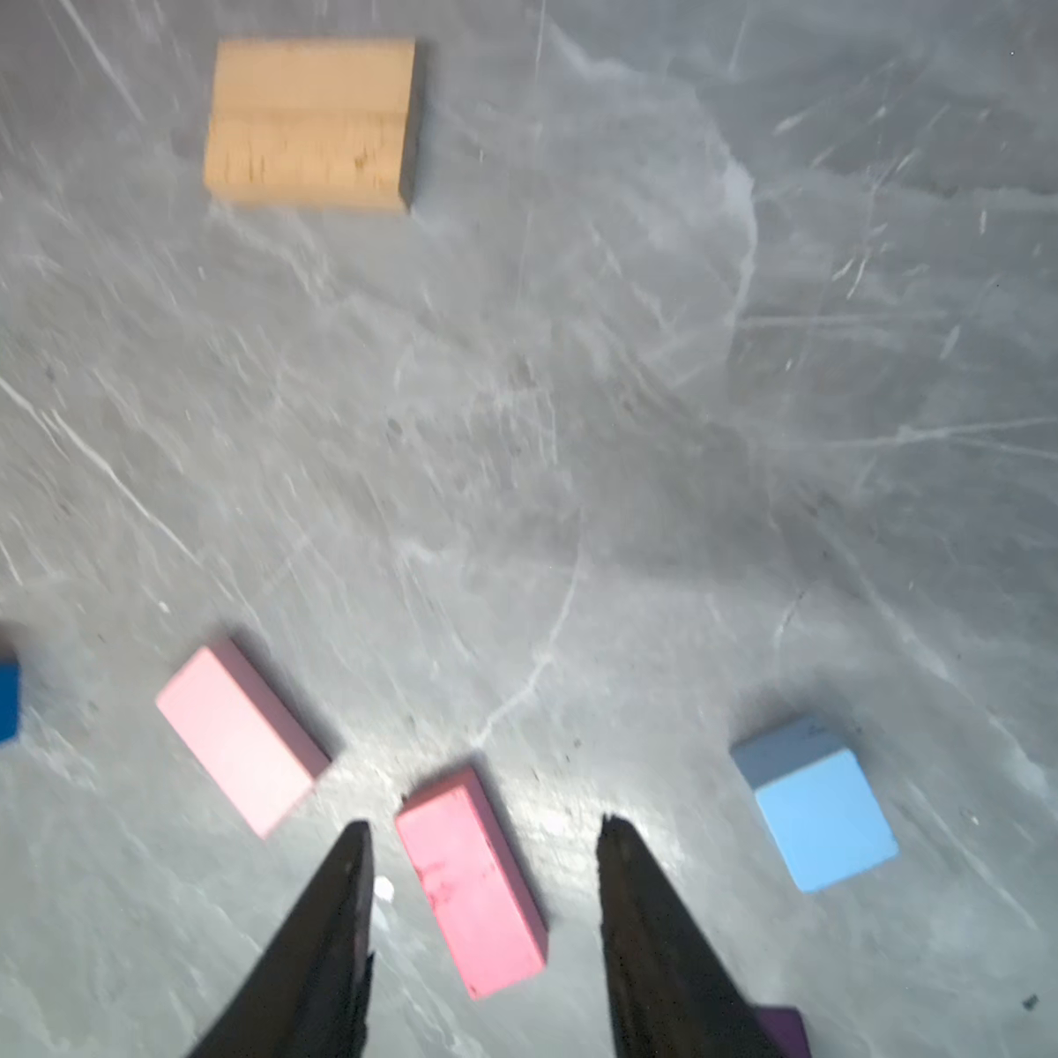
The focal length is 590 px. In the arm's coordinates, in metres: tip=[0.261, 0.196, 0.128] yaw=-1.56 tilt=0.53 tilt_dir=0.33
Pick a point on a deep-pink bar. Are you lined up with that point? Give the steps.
Deep-pink bar: pixel (470, 882)
Spot straight below the gripper: (541, 678)
Error right in the picture ≈ -0.024 m
Error up in the picture ≈ -0.061 m
Picture right, in the arm's axes = (cos(yaw), sin(yaw)) = (cos(-1.56), sin(-1.56)) = (0.011, -1.000)
Picture up, in the arm's axes = (-sin(yaw), cos(yaw)) = (1.000, 0.011)
Move = error right × picture right + error up × picture up = -0.024 × (0.011, -1.000) + (-0.061) × (1.000, 0.011) = (-0.061, 0.023) m
New position = tip + move = (0.261, 0.196) + (-0.061, 0.023) = (0.200, 0.219) m
Length of the move = √((-0.061)² + 0.023²) = 0.065 m
Lined up (within 0.02 m)? 0.065 ≥ 0.02, so no
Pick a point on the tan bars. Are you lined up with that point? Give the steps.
Tan bars: pixel (310, 124)
Spot straight below the gripper: (541, 678)
Error right in the picture ≈ -0.078 m
Error up in the picture ≈ 0.184 m
Picture right, in the arm's axes = (cos(yaw), sin(yaw)) = (cos(-1.56), sin(-1.56)) = (0.011, -1.000)
Picture up, in the arm's axes = (-sin(yaw), cos(yaw)) = (1.000, 0.011)
Move = error right × picture right + error up × picture up = -0.078 × (0.011, -1.000) + 0.184 × (1.000, 0.011) = (0.183, 0.080) m
New position = tip + move = (0.261, 0.196) + (0.183, 0.080) = (0.444, 0.276) m
Length of the move = √(0.183² + 0.080²) = 0.200 m
Lined up (within 0.02 m)? 0.200 ≥ 0.02, so no
